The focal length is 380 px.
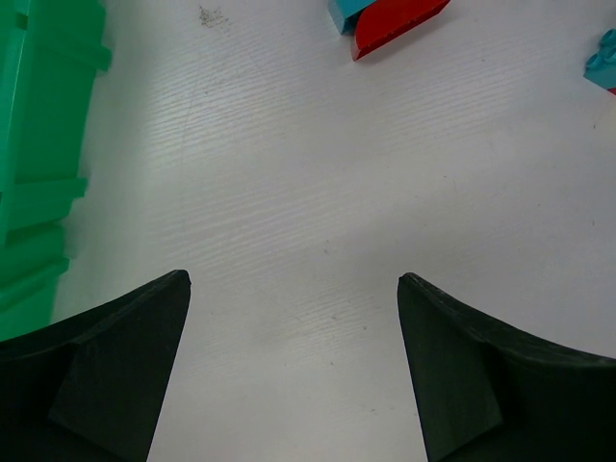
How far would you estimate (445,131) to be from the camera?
0.258 m

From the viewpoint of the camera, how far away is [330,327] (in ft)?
0.953

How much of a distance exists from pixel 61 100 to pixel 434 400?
0.253m

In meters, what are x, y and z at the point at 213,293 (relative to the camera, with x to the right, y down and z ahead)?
(-0.069, 0.043, 0.286)

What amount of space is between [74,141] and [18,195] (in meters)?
0.064

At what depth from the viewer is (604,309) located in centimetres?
28.3

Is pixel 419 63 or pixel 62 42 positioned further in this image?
pixel 419 63

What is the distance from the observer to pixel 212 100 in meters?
0.257

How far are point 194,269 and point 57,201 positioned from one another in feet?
0.334

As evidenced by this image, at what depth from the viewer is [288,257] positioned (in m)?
0.279

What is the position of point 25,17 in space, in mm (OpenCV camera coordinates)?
(-133, -104, 178)

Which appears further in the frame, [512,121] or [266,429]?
[266,429]

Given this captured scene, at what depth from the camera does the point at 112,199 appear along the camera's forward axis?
0.895ft

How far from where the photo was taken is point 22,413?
64 mm

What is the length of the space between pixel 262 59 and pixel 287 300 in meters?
0.172

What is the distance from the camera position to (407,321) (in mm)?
134

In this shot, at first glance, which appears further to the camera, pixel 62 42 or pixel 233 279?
pixel 233 279
